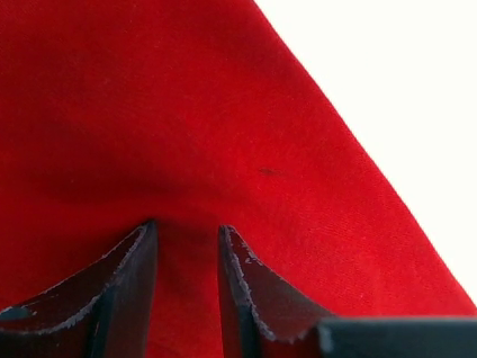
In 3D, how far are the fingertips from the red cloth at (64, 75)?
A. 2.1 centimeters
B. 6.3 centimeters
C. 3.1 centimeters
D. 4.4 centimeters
B.
